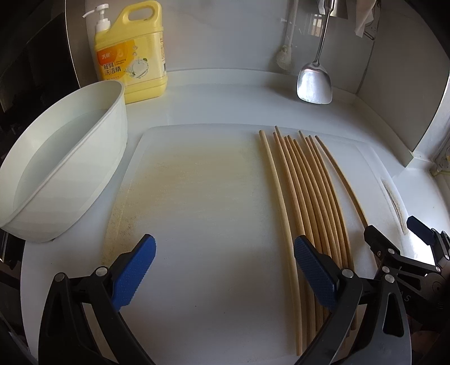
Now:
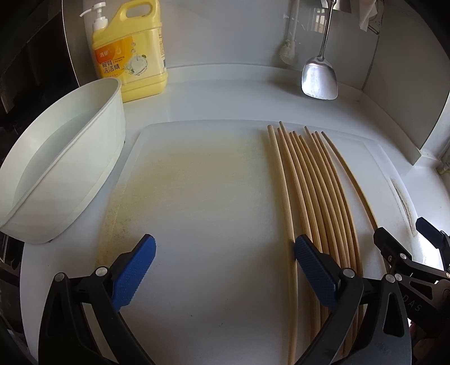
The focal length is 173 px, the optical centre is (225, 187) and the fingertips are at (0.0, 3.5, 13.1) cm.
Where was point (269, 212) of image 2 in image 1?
[266, 213]
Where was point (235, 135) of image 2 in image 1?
[235, 138]
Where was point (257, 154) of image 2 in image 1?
[254, 156]
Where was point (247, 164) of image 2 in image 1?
[244, 166]
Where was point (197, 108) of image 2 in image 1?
[197, 112]
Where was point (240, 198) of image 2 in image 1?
[238, 199]
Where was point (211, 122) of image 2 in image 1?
[211, 126]
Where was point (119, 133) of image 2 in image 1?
[123, 135]
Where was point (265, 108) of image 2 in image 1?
[261, 113]
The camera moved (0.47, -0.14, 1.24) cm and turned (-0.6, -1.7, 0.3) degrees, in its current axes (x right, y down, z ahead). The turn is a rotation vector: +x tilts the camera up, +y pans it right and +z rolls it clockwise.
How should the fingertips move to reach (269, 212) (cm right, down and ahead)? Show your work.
In image 1: (266, 213)
Lens distortion: small
Corrected for the turn = (266, 213) rotated by (0.6, 1.7, -0.3) degrees = (272, 211)
Shift in x = 272 − 269 = 3 px, too small to triangulate
Estimated depth ≈ 13.6 cm
Right of the camera ≈ 3.6 cm
Down from the camera ≈ 2.1 cm
Offset = (right, down, depth) − fingertips = (3.6, 2.1, 13.6) − (0.0, 3.5, 13.1) = (3.6, -1.4, 0.5) cm
Between the fingers? maybe
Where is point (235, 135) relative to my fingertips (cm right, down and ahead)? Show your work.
In image 1: (235, 138)
Lens distortion: small
Corrected for the turn = (235, 138) rotated by (0.6, 1.7, -0.3) degrees = (240, 136)
Shift in x = 240 − 235 = 5 px, too small to triangulate
Estimated depth ≈ 19.3 cm
Right of the camera ≈ 1.2 cm
Down from the camera ≈ -6.1 cm
Offset = (right, down, depth) − fingertips = (1.2, -6.1, 19.3) − (0.0, 3.5, 13.1) = (1.2, -9.6, 6.2) cm
Between the fingers? no
